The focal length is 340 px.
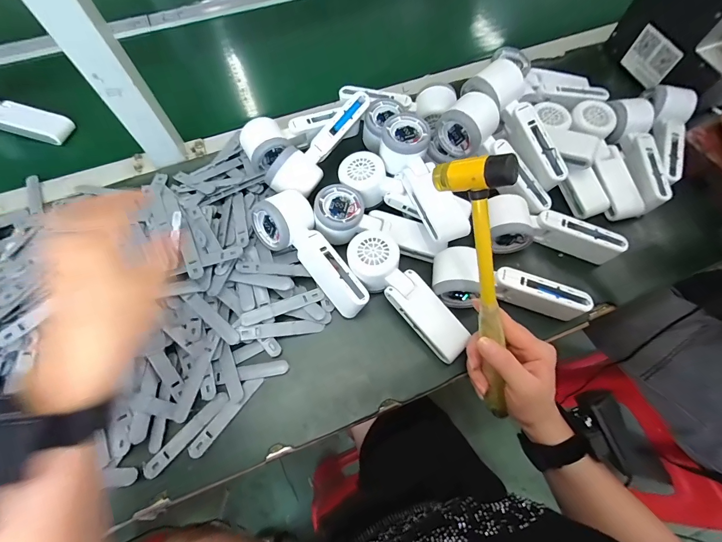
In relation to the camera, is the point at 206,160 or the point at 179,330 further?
the point at 206,160

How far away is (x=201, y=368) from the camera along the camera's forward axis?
35.8 cm

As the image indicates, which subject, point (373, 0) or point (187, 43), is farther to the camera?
point (187, 43)

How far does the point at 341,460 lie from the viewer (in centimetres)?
88.4

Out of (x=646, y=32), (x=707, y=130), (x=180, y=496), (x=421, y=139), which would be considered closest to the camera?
(x=180, y=496)

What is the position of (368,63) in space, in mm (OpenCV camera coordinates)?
(13, -387, 635)

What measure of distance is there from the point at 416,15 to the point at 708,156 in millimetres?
464

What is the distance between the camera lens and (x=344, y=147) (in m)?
0.51

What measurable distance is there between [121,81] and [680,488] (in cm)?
105.3

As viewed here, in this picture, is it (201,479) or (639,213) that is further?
(639,213)

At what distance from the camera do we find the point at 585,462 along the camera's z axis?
1.054 feet

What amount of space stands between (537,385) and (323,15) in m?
0.69

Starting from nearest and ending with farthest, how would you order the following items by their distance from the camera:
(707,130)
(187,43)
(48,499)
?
(48,499), (707,130), (187,43)

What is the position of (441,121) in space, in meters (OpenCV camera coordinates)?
(0.096, -0.179, 0.408)

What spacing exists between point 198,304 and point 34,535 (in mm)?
214

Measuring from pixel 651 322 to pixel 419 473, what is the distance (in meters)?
0.40

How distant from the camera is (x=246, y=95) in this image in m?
0.73

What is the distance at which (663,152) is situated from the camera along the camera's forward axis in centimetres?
45.0

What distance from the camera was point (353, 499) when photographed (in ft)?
1.49

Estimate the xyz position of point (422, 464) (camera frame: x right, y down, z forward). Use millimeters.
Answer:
(84, 264, 466)

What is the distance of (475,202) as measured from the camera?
0.28m

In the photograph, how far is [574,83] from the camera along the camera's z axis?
512 mm

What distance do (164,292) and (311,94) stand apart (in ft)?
1.75
